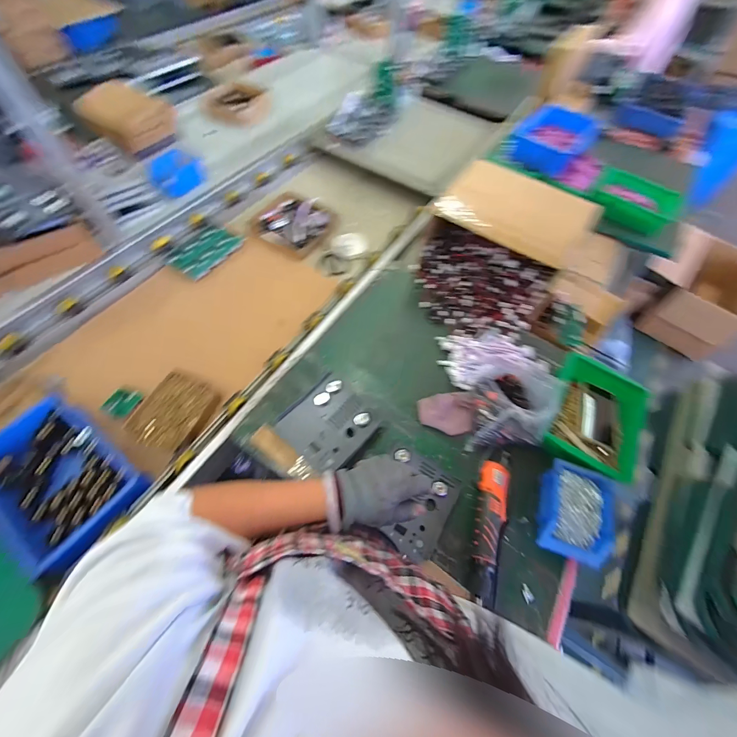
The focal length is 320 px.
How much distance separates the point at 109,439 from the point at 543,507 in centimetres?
91.8

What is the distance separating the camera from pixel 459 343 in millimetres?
776

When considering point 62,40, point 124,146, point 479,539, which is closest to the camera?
point 479,539

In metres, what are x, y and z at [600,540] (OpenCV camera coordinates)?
(0.416, 0.308, 0.573)

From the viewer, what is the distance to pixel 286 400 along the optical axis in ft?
2.355

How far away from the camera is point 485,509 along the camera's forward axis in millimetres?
598

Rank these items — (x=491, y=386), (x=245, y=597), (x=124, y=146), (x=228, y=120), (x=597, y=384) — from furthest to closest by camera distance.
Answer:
(x=228, y=120) → (x=124, y=146) → (x=597, y=384) → (x=491, y=386) → (x=245, y=597)

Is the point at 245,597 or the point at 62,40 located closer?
the point at 245,597

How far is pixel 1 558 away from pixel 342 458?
636mm

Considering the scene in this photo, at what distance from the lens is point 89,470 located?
67.6cm

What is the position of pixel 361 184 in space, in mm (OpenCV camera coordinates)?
(-28, -691, 1201)

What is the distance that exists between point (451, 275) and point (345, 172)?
25.76 inches

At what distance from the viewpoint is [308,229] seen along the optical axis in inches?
41.53

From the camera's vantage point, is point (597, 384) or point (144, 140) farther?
point (144, 140)

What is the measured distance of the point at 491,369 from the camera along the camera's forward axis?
0.726m

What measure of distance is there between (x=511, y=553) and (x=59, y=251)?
4.235ft

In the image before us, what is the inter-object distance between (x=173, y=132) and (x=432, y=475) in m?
1.527

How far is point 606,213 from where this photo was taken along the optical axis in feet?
3.298

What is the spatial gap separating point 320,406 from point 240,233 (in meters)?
0.707

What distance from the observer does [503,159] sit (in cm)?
112.5

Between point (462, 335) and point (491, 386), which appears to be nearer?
point (491, 386)

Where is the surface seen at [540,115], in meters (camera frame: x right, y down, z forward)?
(0.587, -0.862, 1.088)

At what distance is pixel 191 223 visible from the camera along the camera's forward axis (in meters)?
1.020
